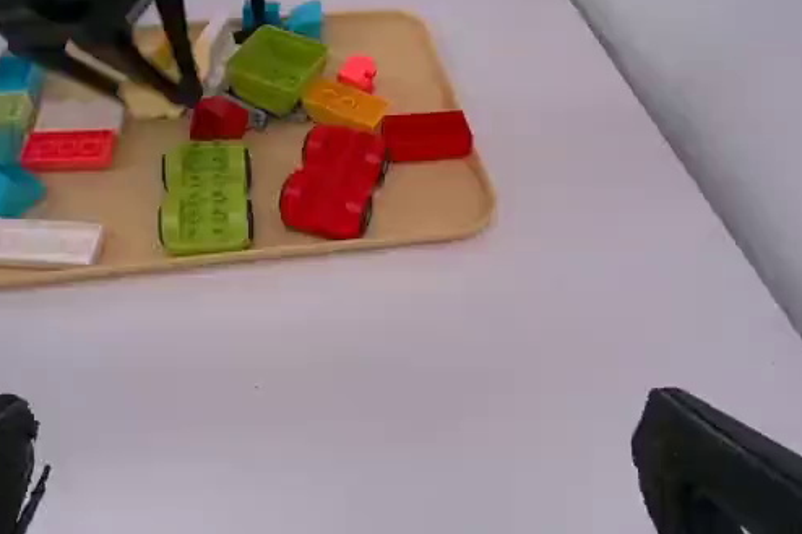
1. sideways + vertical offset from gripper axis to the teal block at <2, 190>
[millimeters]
227mm left and 112mm down
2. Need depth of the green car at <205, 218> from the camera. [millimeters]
424mm
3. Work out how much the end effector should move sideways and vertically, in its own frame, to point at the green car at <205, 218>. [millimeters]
88mm left and 127mm down
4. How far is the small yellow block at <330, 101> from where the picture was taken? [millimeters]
499mm
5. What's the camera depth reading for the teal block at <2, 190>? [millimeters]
429mm
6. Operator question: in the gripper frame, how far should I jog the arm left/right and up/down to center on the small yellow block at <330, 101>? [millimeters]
6mm left and 80mm down
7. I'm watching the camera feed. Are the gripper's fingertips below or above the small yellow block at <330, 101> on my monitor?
below
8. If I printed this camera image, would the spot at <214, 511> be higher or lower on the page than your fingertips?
lower
